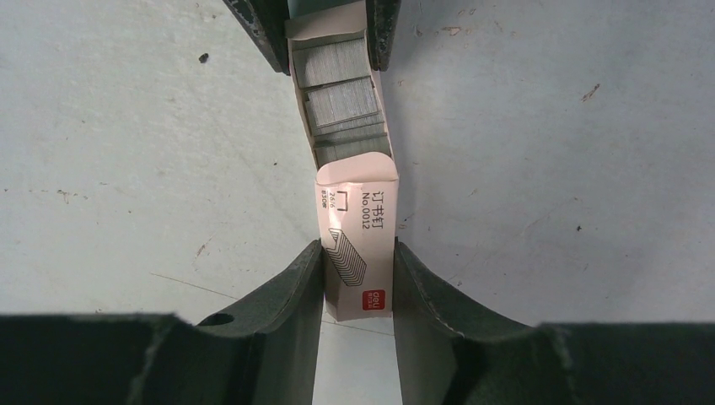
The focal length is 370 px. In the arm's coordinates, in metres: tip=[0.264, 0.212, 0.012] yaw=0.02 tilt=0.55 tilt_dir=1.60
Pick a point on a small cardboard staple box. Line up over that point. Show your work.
Small cardboard staple box: at (356, 179)
Going straight down, the gripper lands at: (356, 243)
Error right in the picture: about 0.000 m
Error up in the picture: about 0.032 m
Picture right, in the arm's axes = (cos(yaw), sin(yaw)) = (cos(0.02), sin(0.02)) = (1.000, 0.020)
Picture up, in the arm's axes = (-sin(yaw), cos(yaw)) = (-0.020, 1.000)
Move = error right * picture right + error up * picture up = 0.000 * (1.000, 0.020) + 0.032 * (-0.020, 1.000) = (-0.001, 0.032) m
New position = tip + move = (0.264, 0.212) + (-0.001, 0.032) = (0.263, 0.244) m
Length of the move = sqrt((-0.001)^2 + 0.032^2) = 0.032 m
Already lined up (within 0.02 m)? 0.032 >= 0.02, so no
